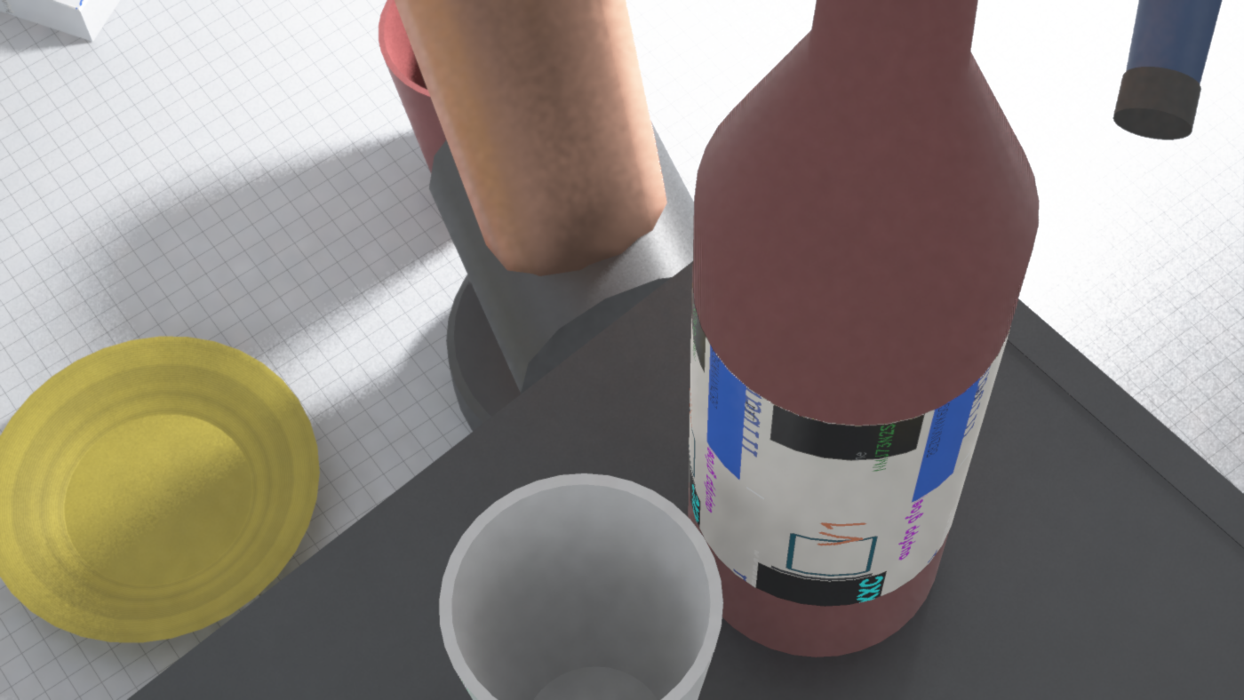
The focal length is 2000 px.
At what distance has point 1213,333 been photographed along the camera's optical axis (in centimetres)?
98.8

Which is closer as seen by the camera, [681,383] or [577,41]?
[681,383]

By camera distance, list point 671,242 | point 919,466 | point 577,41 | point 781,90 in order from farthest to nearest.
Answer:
point 671,242 → point 577,41 → point 919,466 → point 781,90

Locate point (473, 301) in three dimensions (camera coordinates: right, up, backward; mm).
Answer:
(-72, 23, -966)

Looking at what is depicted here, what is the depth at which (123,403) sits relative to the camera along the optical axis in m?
0.973

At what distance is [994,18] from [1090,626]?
0.564 m

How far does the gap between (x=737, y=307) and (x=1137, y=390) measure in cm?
58.4

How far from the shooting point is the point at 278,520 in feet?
3.070

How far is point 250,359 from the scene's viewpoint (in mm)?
970

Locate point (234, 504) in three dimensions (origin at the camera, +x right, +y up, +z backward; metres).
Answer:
(-0.184, -0.073, -0.950)

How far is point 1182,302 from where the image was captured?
0.997m

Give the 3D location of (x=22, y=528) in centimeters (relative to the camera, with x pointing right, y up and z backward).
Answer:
(-28.0, -8.3, -93.6)

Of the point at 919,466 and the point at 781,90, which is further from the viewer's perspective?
the point at 919,466

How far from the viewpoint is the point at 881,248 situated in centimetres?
40.8

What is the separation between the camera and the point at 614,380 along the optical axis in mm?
633

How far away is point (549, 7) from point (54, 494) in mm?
413

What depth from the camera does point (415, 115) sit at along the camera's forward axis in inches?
37.94

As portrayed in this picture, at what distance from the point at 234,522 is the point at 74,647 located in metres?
0.091

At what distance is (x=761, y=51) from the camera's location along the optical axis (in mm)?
1078

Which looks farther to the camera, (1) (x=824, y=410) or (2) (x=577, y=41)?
(2) (x=577, y=41)

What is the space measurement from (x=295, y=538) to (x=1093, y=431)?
1.405 feet

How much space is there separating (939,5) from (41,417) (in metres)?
0.693

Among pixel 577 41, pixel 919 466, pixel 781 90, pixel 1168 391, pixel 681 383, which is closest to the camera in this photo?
pixel 781 90
